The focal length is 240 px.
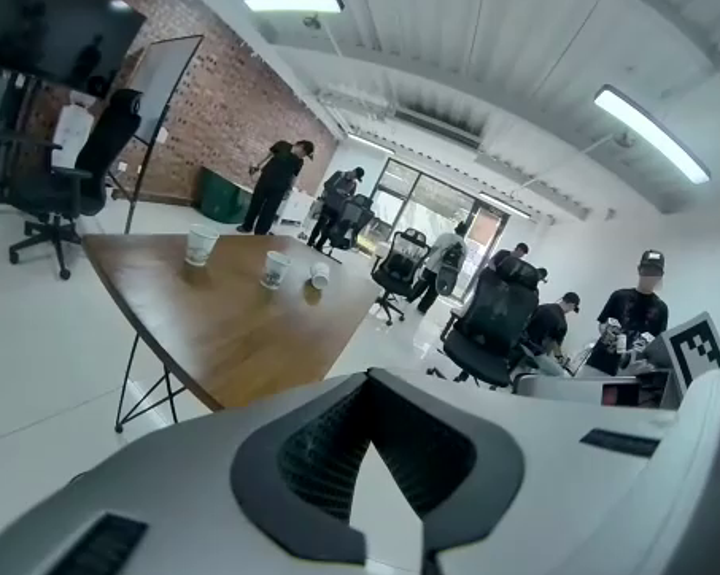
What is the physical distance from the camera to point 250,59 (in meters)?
2.25

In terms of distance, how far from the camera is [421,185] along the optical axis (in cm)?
485.4

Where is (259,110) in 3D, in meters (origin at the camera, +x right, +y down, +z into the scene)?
(-1.632, -2.739, 3.004)

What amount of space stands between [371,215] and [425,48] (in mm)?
2299

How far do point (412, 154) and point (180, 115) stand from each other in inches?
173.65

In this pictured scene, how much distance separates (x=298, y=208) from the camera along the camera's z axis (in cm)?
489.2

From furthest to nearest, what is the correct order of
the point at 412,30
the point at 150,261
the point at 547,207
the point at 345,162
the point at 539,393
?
the point at 345,162
the point at 547,207
the point at 412,30
the point at 150,261
the point at 539,393

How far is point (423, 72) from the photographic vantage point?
1.95m

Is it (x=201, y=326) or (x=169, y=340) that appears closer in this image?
(x=169, y=340)

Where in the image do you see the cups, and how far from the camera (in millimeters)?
(277,269), 639 millimeters

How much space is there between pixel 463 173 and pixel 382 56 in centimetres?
325.3

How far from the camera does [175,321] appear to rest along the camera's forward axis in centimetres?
37.5

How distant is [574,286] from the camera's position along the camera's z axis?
3169 mm

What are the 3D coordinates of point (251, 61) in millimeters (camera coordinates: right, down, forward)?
(-1575, -3082, 2286)

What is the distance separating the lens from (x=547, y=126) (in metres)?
1.76

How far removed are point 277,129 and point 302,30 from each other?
177.5 centimetres

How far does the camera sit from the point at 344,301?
84.5 centimetres

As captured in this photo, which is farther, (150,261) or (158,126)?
(158,126)
